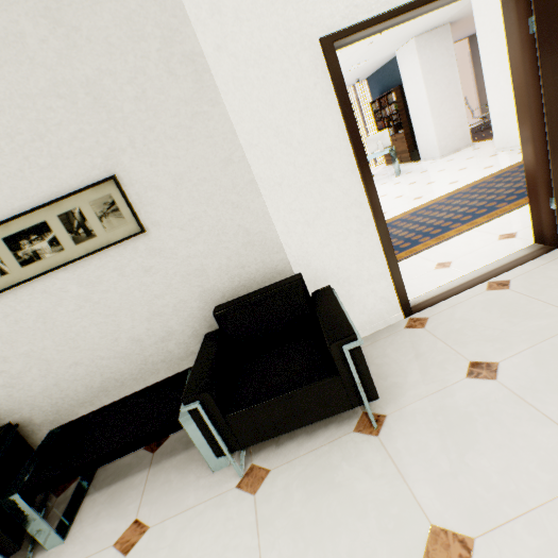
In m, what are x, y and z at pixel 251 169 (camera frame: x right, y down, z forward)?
(-0.18, -0.75, 2.37)

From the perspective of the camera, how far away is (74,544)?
2027 millimetres

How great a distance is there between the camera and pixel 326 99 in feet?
7.61

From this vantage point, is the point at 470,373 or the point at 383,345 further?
the point at 383,345

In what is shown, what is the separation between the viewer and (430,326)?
8.46 feet

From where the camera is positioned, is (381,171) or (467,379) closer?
(467,379)

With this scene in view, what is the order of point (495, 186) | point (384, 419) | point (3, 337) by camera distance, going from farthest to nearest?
1. point (495, 186)
2. point (3, 337)
3. point (384, 419)

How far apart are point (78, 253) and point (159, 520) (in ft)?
5.69

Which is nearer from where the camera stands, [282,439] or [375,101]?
[282,439]

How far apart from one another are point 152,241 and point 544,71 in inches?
119

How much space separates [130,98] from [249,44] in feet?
2.66

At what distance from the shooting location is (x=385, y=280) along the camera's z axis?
107 inches

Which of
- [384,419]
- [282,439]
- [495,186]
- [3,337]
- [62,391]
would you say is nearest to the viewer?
[384,419]

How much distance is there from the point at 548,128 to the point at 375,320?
195cm

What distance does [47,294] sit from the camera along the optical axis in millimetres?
2382

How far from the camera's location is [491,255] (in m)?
3.22

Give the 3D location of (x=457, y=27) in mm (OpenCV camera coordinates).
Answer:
(5009, -7022, 9539)

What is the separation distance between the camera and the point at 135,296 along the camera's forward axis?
2.47 meters

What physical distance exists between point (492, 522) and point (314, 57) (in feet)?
8.68

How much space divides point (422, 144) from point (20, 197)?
10.2m

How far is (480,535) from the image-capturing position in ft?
4.11

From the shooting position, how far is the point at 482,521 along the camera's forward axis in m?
1.29

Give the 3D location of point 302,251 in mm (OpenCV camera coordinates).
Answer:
(182, -205, 2565)
